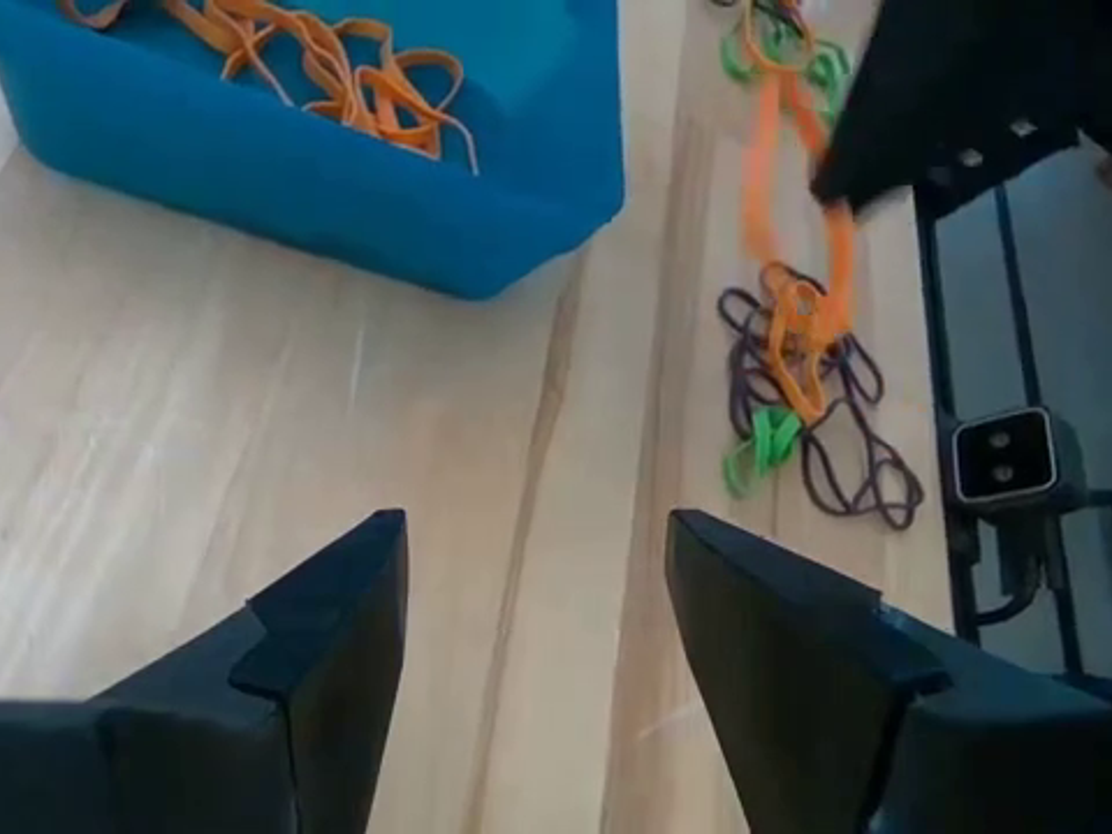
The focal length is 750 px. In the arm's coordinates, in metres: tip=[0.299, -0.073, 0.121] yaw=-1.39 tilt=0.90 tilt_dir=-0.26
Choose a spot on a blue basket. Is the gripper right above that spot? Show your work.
Blue basket: pixel (181, 137)
Where the gripper would land: (293, 659)
Error right in the picture ≈ -0.058 m
Error up in the picture ≈ 0.128 m
Picture right, in the arm's axes = (cos(yaw), sin(yaw)) = (cos(-1.39), sin(-1.39)) = (0.180, -0.984)
Picture up, in the arm's axes = (-sin(yaw), cos(yaw)) = (0.984, 0.180)
Move = error right × picture right + error up × picture up = -0.058 × (0.180, -0.984) + 0.128 × (0.984, 0.180) = (0.116, 0.080) m
Target = tip + move = (0.299, -0.073) + (0.116, 0.080) = (0.415, 0.007) m
Distance to move = √(0.116² + 0.080²) = 0.141 m
Lined up (within 0.02 m)? 0.141 ≥ 0.02, so no
